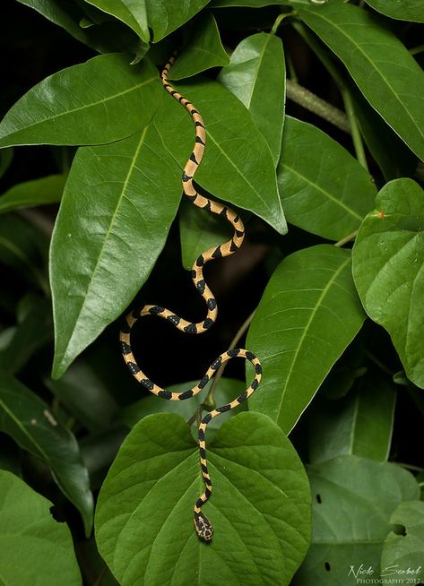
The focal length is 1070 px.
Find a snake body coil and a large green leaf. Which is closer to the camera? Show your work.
Snake body coil: at (210, 301), depth ≈ 54.5 cm
Large green leaf: at (108, 235), depth ≈ 46.1 cm
Compare the depths: 46.1 < 54.5
Closer to the camera: large green leaf
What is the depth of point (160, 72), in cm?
52.0
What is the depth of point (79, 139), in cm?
46.9
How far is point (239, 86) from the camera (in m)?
0.498
